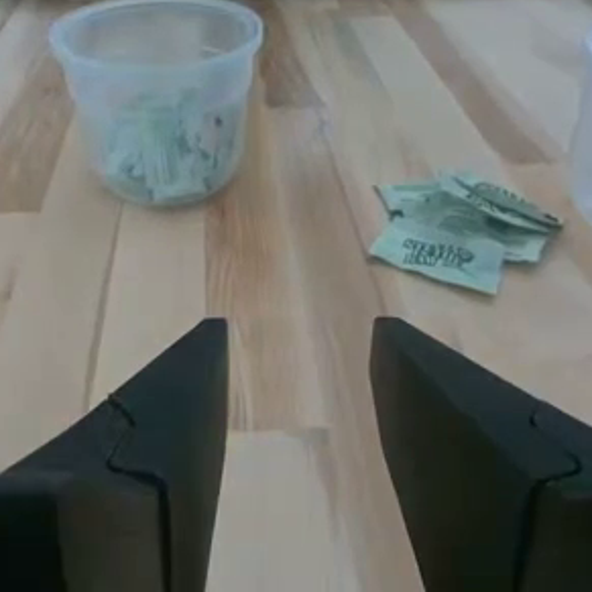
The pale green packet at pixel 460,259, length end to end?
A: 3.8 inches B: 2.3 inches
Answer: B
